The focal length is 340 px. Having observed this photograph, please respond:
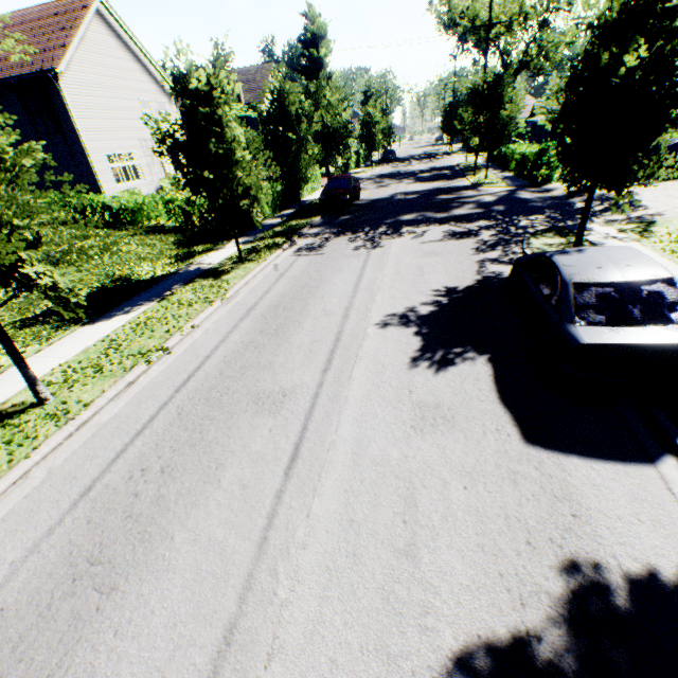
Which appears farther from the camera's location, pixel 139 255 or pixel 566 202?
pixel 566 202

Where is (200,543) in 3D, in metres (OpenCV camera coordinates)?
(-1.57, 2.33, 3.85)

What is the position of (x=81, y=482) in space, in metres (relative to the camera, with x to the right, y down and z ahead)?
(-3.63, 2.02, 4.77)

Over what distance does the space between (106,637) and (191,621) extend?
783mm

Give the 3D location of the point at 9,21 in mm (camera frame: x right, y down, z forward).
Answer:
(-3943, -3791, 4051)

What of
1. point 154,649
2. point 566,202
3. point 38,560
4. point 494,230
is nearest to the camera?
point 154,649

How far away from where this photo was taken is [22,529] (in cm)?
423

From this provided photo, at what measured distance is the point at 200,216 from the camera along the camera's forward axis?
17.1 m

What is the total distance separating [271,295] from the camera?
10.0m

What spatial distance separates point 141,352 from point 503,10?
4427cm

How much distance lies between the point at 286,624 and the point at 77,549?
106 inches

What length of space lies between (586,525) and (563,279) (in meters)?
3.62

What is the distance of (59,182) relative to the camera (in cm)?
2231

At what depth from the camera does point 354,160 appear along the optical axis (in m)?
40.9

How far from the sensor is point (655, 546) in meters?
3.40

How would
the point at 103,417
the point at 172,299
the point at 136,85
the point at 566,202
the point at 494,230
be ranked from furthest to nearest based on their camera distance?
the point at 136,85 → the point at 566,202 → the point at 494,230 → the point at 172,299 → the point at 103,417

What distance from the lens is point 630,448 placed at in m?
4.39

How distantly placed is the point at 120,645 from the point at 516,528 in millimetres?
4039

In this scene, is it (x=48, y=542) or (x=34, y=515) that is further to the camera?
(x=34, y=515)

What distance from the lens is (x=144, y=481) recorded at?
184 inches

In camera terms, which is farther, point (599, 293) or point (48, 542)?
point (599, 293)

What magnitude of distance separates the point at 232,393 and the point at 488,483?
434 cm

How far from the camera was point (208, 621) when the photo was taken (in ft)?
10.5
